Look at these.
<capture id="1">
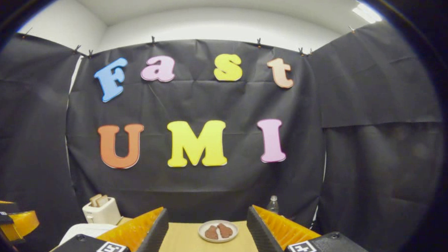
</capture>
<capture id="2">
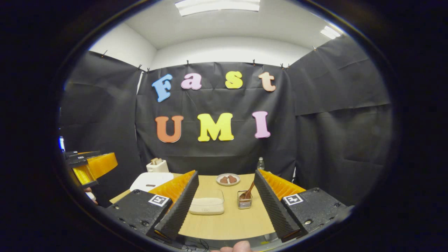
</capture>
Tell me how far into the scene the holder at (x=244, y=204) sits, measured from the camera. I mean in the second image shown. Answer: about 47.7 cm
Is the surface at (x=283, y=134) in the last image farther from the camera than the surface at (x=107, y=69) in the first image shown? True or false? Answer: true
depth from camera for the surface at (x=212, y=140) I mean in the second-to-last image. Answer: about 94.2 cm
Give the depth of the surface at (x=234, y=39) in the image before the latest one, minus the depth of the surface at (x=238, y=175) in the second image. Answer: 31.6 cm
